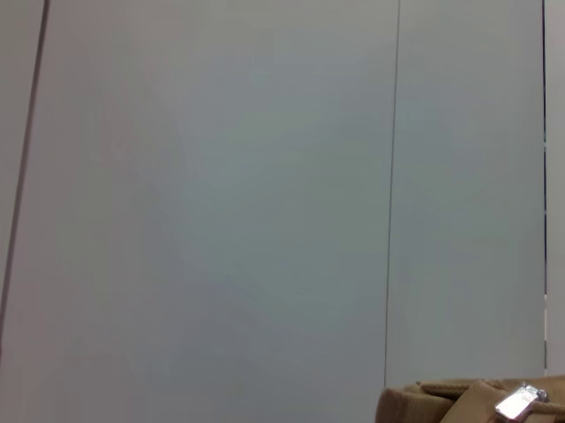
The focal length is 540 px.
Along the viewing direction, how far away is the surface at <370, 184> (cm)? Round it. Spell it out.
sixty centimetres
Range to the surface at <537, 315> (cm)? Round it. Spell it out.
eighty-seven centimetres
Give an estimate of the distance between the surface at <472, 227> and the surface at <50, 99>. I need it in cm. Round it. Spell it out.
fifty-eight centimetres
Measure how far the surface at <370, 184> and the surface at <537, 315> are from each other. I need it in cm. Round it. Spell it out.
forty-six centimetres
Check whether the distance from the camera to the surface at <266, 18> exceeds 25 centimetres. Return a boolean.
true
